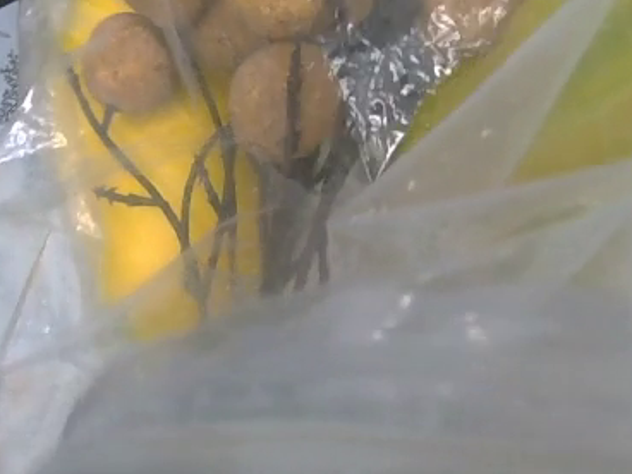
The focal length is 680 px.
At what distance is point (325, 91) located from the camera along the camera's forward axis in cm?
16.7

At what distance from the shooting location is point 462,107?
0.541 feet

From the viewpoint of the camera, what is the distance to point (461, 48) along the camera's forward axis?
0.164 m

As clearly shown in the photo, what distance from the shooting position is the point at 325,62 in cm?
16.6

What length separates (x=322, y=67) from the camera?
0.166 meters

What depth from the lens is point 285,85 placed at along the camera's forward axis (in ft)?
0.544
